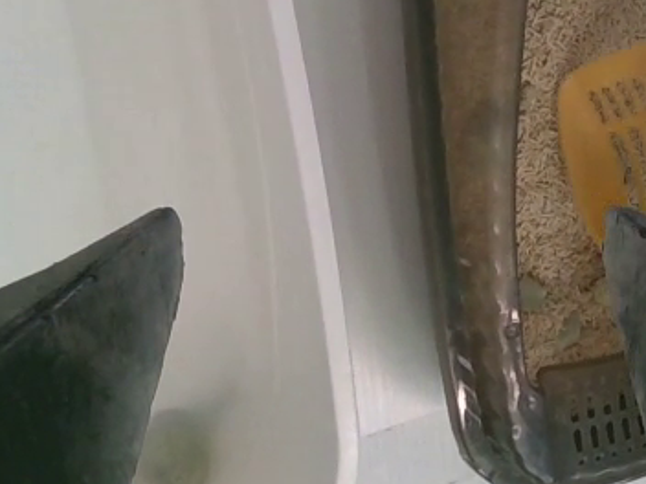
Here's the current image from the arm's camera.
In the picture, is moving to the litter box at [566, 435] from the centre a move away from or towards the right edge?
Towards.

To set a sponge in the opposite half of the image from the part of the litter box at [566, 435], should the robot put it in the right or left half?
Left.

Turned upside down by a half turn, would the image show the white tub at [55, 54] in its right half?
Yes.

